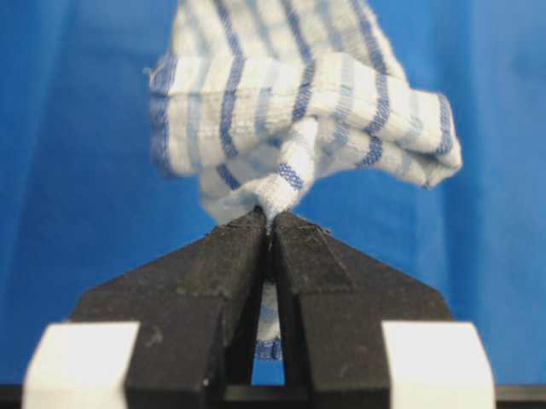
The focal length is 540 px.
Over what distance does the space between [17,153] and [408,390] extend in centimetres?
35.7

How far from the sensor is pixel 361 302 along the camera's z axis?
0.087m

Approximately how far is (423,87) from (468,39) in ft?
0.177

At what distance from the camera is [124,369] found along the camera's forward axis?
6.9 centimetres

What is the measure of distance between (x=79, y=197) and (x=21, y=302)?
0.074m

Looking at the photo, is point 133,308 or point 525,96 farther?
point 525,96

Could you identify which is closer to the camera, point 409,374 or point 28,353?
point 409,374

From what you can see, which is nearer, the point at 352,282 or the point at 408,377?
the point at 408,377

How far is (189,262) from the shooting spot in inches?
4.27

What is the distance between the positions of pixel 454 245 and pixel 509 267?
37mm

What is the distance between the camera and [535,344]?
32.9 centimetres

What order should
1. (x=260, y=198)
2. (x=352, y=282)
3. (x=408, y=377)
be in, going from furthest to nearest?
(x=260, y=198), (x=352, y=282), (x=408, y=377)

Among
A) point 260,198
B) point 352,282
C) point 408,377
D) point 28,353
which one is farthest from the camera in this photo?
point 28,353

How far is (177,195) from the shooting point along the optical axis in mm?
354

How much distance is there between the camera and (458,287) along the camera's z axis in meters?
0.335

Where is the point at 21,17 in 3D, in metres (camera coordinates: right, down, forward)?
(-0.182, -0.138, 0.406)

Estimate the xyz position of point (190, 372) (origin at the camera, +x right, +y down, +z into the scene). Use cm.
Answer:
(-0.9, 2.2, 6.9)

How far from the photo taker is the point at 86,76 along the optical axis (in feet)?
1.275

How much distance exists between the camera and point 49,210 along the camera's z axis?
0.352 metres

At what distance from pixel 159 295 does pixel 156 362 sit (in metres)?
0.022

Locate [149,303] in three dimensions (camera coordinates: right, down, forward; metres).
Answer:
(-0.018, 0.017, 0.088)

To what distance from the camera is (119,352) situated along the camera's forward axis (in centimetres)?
7.2
